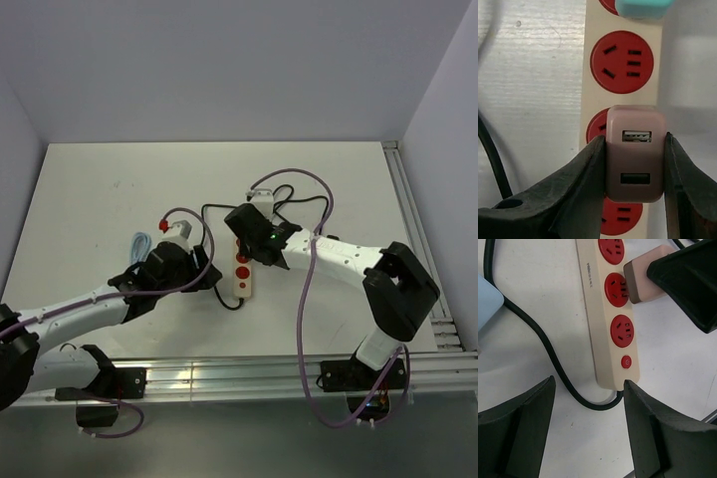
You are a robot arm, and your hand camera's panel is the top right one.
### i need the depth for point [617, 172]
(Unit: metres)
0.139

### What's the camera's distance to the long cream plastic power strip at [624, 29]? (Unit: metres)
0.186

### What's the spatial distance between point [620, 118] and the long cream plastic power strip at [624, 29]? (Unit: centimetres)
7.2

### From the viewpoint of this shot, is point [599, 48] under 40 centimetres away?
Yes.

